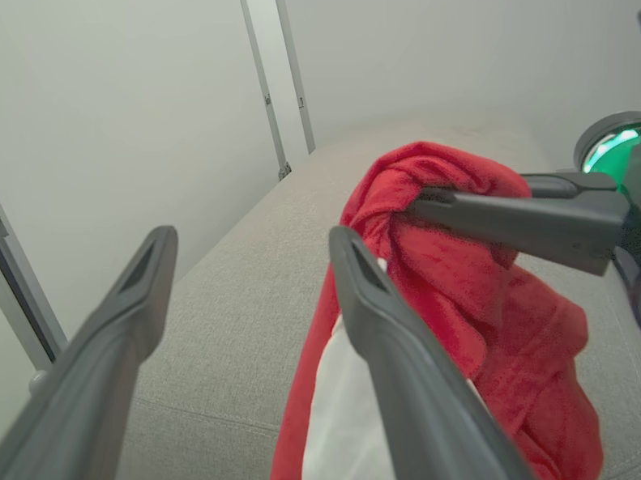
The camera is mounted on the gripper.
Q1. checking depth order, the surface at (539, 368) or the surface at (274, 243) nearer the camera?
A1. surface at (539, 368)

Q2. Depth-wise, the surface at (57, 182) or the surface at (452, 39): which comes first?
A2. surface at (57, 182)

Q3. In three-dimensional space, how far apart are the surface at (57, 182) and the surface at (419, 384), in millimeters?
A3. 762

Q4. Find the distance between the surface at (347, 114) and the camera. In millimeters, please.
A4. 1391

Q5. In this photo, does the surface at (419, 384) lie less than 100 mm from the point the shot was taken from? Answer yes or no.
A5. yes

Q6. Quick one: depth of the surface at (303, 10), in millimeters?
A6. 1228

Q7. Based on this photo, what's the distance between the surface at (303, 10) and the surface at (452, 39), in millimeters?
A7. 467

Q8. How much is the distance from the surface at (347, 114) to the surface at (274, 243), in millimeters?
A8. 938

